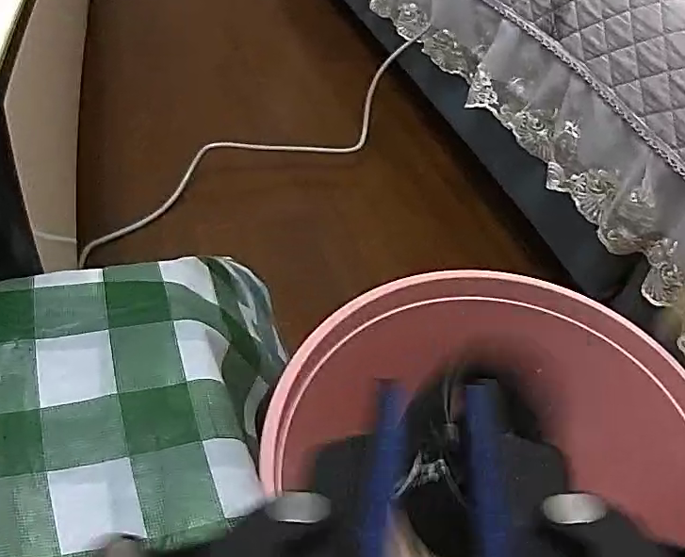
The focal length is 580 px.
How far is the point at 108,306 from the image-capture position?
234 millimetres

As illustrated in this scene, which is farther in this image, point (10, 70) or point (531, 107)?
point (531, 107)

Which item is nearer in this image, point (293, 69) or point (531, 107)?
point (531, 107)

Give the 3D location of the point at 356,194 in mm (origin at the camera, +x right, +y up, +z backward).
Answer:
(19, 116, -798)

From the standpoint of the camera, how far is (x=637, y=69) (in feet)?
1.612

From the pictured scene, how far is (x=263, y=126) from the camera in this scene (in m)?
0.881

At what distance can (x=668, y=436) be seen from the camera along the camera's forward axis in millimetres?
297

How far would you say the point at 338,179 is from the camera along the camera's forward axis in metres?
0.813

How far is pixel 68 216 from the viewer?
408mm

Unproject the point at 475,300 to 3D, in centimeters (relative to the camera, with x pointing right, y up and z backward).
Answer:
(7.7, -1.3, -33.1)

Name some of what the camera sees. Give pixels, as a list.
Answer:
- black strap [436, 466]

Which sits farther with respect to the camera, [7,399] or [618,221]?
[618,221]

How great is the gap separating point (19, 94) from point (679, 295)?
1.832 ft

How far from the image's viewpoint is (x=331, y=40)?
3.716 feet

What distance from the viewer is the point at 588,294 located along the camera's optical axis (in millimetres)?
645

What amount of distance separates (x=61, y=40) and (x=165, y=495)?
0.376 meters

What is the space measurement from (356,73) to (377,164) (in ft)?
0.939

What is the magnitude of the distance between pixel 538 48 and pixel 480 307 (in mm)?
431
